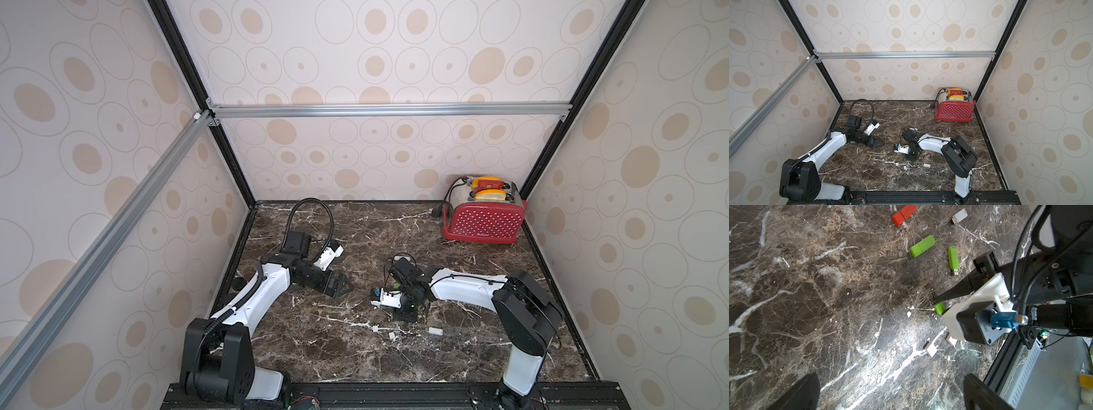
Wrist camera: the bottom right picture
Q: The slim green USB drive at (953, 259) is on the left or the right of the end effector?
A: Hmm, right.
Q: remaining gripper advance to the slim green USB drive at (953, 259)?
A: Still 23.7cm.
